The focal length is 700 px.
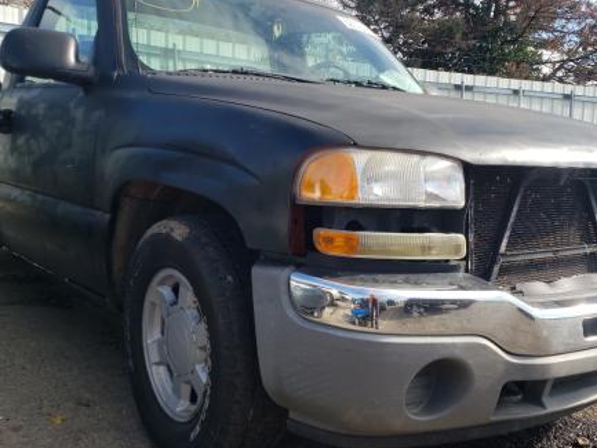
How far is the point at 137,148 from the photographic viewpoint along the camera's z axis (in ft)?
8.92

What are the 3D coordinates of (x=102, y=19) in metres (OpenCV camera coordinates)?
(-0.89, -0.93, 3.24)

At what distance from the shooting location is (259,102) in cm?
242

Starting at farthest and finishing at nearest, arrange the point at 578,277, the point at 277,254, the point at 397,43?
the point at 397,43, the point at 578,277, the point at 277,254

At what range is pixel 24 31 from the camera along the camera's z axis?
119 inches

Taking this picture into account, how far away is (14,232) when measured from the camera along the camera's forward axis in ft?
12.9

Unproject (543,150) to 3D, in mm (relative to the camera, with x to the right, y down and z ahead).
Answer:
(816, -243, 2291)

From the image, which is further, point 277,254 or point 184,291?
point 184,291

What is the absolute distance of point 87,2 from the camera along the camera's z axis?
3533mm

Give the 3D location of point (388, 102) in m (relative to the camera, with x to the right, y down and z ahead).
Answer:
(0.33, -0.44, 2.56)

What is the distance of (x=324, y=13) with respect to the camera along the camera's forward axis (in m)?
3.90

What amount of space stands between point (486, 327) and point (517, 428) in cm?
44

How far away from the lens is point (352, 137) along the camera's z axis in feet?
6.76

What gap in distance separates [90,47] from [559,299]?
239cm

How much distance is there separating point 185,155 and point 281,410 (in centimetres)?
93

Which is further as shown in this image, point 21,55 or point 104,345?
point 104,345

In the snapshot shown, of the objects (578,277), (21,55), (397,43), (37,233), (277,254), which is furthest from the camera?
(397,43)

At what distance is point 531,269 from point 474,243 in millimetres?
305

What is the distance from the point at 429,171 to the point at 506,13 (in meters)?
29.4

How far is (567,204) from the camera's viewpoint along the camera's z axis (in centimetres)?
255

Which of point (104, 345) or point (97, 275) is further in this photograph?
point (104, 345)

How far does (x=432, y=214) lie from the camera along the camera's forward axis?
212cm

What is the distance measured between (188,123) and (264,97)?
28 cm
